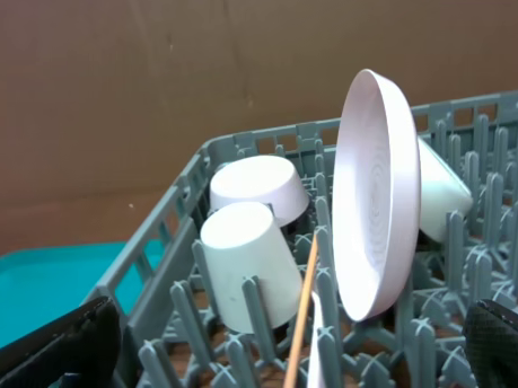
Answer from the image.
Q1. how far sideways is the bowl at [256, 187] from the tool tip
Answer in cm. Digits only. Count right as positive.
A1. -4.0

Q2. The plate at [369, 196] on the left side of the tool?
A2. no

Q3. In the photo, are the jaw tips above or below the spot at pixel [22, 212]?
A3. below

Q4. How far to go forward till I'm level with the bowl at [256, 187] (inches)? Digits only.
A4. 11.1

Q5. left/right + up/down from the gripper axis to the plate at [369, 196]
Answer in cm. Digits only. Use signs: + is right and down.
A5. [6.4, 6.9]

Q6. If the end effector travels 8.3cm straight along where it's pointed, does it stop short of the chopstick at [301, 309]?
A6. yes

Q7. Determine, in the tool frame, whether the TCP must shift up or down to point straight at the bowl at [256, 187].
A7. down

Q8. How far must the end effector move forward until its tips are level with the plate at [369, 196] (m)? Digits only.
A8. 0.208

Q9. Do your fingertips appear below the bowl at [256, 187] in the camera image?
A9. yes

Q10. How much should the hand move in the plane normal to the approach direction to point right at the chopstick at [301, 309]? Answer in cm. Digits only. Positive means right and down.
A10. [0.7, 14.0]

